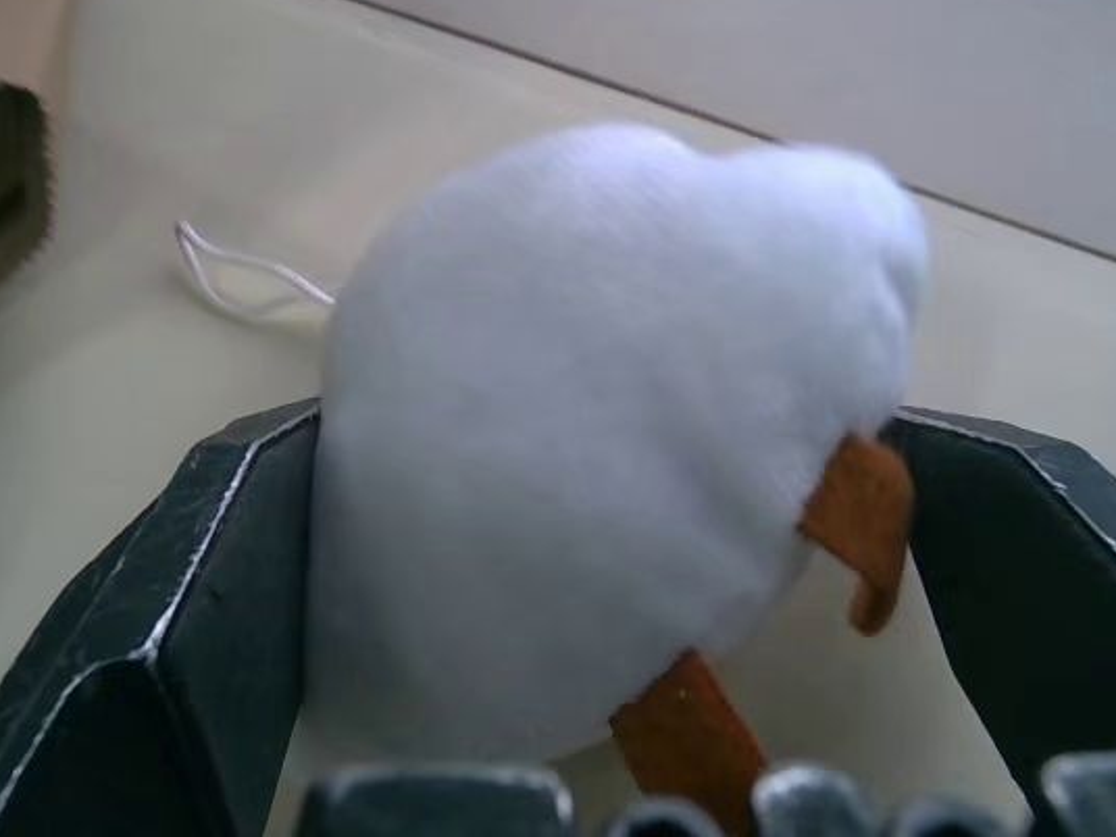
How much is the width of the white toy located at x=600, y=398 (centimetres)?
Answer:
It measures about 5.1 cm.
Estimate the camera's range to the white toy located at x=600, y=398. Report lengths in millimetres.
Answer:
Roughly 78 mm from the viewpoint.
